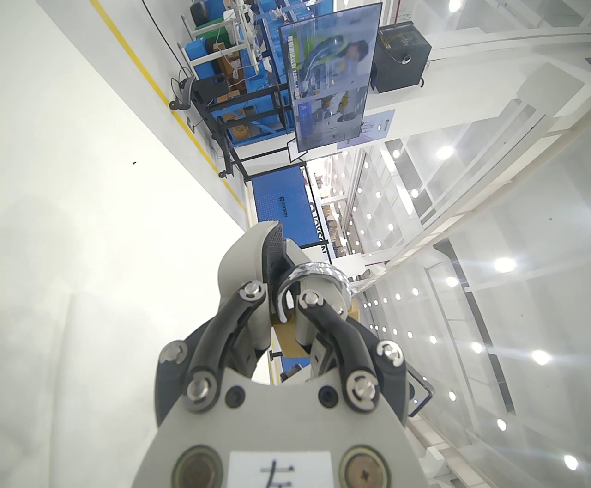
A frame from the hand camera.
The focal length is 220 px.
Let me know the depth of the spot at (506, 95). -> I'd say 3.113 m.
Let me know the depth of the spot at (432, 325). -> I'd say 7.624 m.
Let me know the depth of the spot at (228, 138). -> I'd say 2.917 m.
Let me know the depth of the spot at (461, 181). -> I'd say 6.092 m.
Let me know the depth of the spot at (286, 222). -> I'd say 3.555 m.
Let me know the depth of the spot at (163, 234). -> I'd say 0.302 m.
